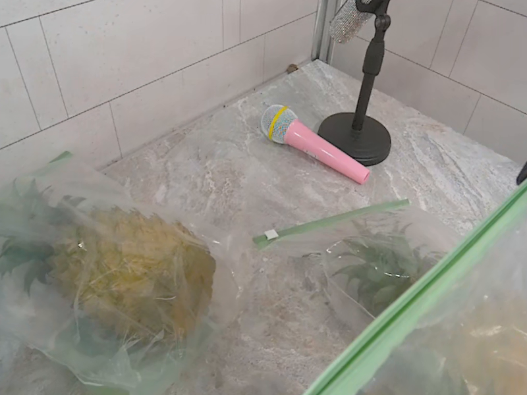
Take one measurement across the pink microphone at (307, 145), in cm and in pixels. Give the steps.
True size ≈ 15.8 cm
Opposite edges: (264, 112), (353, 180)
Size in pixels = √((353 − 264)² + (180 − 112)²) = 112 px
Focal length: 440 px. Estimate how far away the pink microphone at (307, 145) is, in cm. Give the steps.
Distance = focal length × true size / size in pixels = 440 × 15.8 / 112 = 62.1 cm
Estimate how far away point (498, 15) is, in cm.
64.8
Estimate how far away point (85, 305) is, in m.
0.36
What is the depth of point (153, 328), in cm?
35.2
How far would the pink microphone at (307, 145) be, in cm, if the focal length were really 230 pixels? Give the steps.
Distance = focal length × true size / size in pixels = 230 × 15.8 / 112 = 32.4 cm
